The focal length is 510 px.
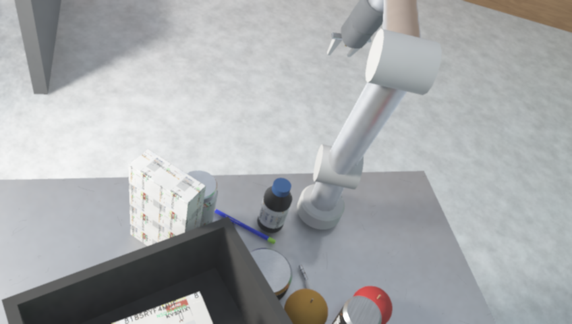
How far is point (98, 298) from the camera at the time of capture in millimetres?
688

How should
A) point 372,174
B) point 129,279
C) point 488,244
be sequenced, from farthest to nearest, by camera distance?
point 488,244, point 372,174, point 129,279

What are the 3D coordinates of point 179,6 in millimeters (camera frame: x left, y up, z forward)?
(488, 715, 2336)

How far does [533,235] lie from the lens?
6.080 ft

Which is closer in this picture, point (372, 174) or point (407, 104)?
point (372, 174)

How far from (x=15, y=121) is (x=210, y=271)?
48.43 inches

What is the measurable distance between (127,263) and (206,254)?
13.2 cm

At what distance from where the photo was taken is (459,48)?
102.57 inches

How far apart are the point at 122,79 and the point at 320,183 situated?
133.0 cm

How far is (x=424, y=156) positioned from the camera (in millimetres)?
2009

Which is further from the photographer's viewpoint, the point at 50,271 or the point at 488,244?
the point at 488,244

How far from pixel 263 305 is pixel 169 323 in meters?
0.127

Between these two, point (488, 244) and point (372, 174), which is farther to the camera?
point (488, 244)

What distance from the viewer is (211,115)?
1.914 metres

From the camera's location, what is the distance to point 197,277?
0.795 metres

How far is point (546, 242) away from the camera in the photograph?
1.842m

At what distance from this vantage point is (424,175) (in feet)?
3.469

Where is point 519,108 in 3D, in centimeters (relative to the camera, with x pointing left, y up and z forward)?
(-108.5, 25.0, 236.6)

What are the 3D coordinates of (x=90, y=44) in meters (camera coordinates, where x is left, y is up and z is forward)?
(0.782, 0.472, 2.036)

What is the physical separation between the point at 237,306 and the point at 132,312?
0.154 m

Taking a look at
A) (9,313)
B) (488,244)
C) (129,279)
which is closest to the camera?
(9,313)

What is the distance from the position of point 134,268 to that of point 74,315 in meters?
0.106

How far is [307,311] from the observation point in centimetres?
73.5
